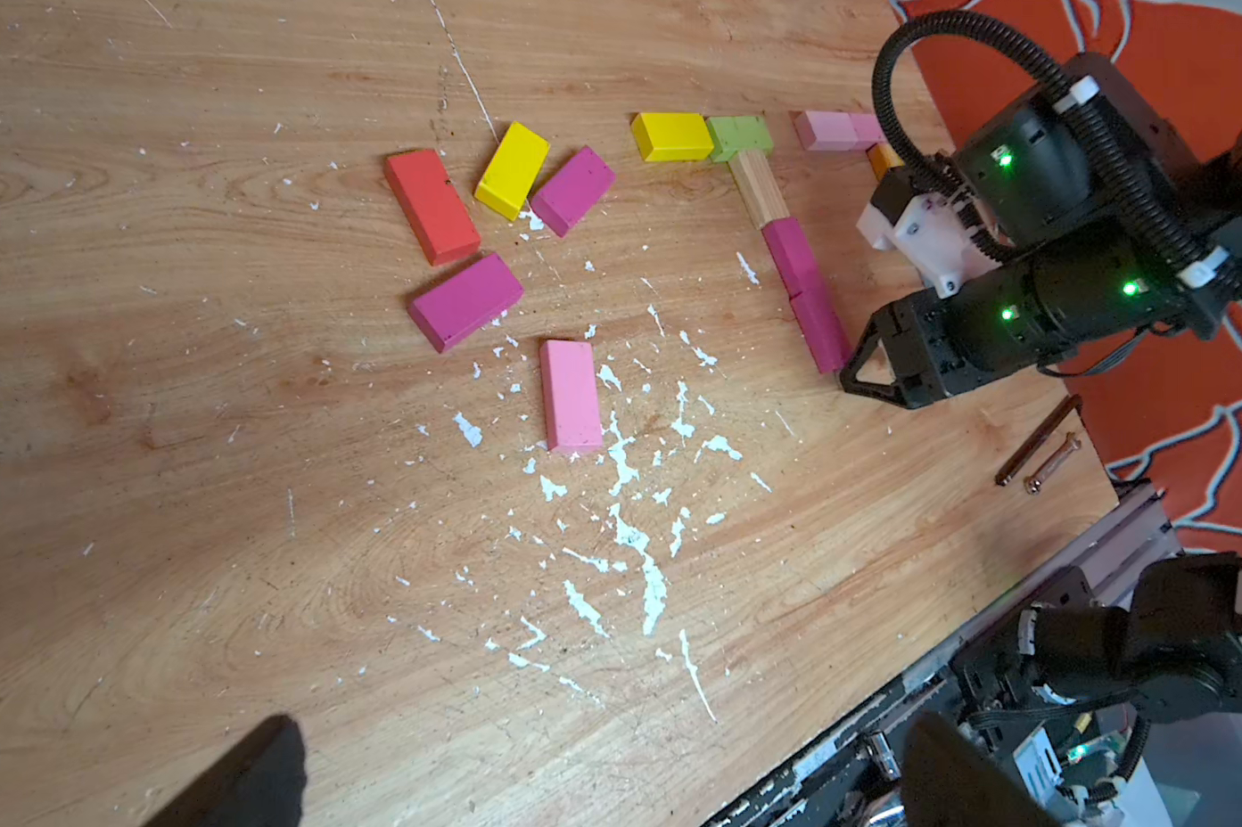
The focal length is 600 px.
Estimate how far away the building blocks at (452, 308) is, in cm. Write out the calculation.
True size: about 6.2 cm
Opposite edges: (421, 331), (509, 270)
Size in the image = sqrt((509 - 421)^2 + (331 - 270)^2) = 107 px
Distance from the camera = focal length * true size / size in the image = 600 * 6.2 / 107 = 34.8 cm
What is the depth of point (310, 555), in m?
0.276
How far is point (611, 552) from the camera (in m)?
0.342
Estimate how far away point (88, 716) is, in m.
0.228
